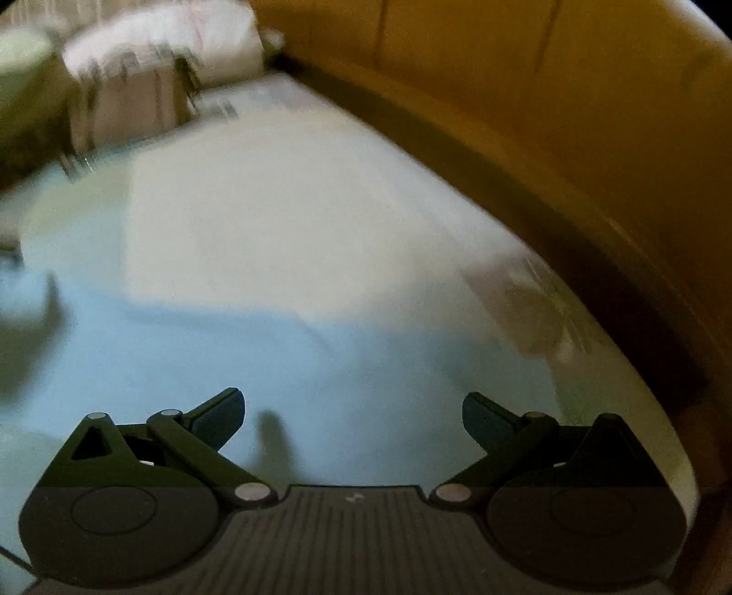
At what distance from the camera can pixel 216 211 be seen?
0.902 ft

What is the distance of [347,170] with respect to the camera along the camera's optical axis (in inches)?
12.99

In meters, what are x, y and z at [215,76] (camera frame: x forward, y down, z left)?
(0.495, -0.452, 0.265)

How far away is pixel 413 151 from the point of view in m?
0.36

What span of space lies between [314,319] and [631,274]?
0.22 meters

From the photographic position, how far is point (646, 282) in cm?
16.8

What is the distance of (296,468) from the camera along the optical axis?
15.1cm

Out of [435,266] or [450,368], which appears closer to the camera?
[450,368]

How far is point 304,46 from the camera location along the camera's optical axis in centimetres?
53.3

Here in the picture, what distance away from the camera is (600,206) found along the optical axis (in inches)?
7.80

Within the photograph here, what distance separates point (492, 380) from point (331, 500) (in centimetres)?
15.7

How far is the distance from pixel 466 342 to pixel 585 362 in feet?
0.31

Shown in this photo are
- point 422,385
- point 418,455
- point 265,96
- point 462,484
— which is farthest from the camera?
point 265,96

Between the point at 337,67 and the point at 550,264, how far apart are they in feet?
1.40

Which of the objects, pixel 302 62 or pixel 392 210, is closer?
pixel 392 210

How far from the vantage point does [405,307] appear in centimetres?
22.1

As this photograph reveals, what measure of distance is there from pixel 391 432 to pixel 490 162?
0.801 ft

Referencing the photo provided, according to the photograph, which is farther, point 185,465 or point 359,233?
point 359,233

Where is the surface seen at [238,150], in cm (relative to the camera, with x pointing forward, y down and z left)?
(34.9, -19.0, 13.4)

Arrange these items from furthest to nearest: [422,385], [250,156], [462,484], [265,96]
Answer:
[265,96] > [250,156] > [422,385] > [462,484]

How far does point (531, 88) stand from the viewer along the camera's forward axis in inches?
8.46

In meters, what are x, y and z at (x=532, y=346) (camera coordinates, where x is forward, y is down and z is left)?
(0.206, 0.021, -0.119)

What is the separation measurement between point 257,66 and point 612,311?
0.71m
